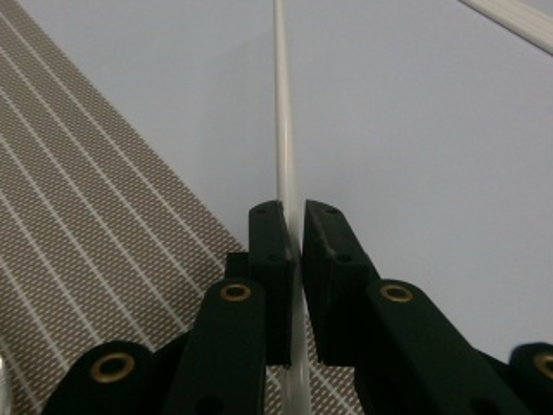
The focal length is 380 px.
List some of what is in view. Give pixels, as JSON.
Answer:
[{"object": "stick", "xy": [284, 137]}]

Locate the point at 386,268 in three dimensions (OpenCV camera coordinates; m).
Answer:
(0.046, 0.026, 0.160)

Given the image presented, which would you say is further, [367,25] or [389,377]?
[367,25]

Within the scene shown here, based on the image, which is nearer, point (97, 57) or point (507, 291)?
point (507, 291)

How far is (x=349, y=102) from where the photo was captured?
0.205 meters

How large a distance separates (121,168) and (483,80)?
20.7 centimetres

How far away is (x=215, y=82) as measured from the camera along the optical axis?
0.204 meters

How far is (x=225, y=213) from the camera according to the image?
0.165 metres

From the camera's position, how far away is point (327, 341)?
0.080 meters

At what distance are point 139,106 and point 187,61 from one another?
0.042 meters

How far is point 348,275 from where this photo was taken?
0.077 metres

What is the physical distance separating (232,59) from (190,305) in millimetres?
142

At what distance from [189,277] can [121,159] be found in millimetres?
67

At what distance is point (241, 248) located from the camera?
0.156m

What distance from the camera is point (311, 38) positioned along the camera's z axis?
229mm

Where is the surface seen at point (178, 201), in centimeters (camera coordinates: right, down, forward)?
(-4.3, -0.3, 16.4)

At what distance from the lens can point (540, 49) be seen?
9.50 inches

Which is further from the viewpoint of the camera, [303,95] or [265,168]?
[303,95]
